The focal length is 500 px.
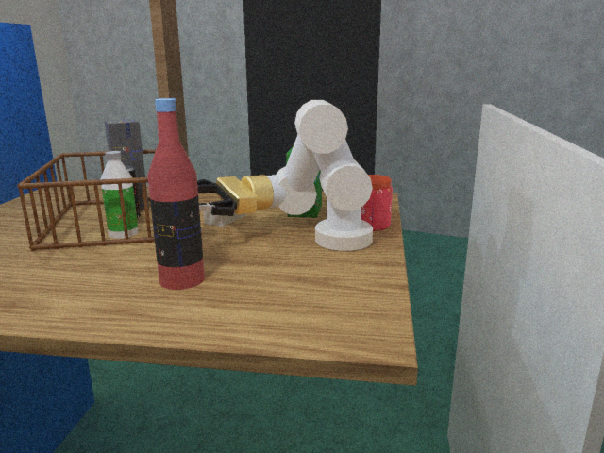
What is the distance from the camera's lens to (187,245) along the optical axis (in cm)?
80.9

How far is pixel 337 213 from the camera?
978 mm

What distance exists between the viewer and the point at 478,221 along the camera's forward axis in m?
1.286

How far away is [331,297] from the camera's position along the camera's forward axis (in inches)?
31.33

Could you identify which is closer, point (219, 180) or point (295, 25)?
point (219, 180)

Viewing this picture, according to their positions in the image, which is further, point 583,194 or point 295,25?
point 295,25

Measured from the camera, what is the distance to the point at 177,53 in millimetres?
2430

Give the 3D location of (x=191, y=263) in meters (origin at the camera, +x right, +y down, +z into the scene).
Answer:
(-0.181, 0.061, 0.822)

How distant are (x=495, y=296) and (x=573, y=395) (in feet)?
1.418

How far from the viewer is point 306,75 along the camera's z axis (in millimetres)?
2146

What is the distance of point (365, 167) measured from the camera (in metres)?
2.237

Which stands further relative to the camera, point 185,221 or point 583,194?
point 185,221

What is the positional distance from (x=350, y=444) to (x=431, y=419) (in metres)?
0.304

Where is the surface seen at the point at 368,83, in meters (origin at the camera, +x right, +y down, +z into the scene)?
(0.280, -0.602, 2.120)

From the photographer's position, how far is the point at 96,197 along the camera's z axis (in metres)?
0.984

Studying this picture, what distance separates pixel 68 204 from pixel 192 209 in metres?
0.620

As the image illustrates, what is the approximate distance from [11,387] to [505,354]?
1267 millimetres
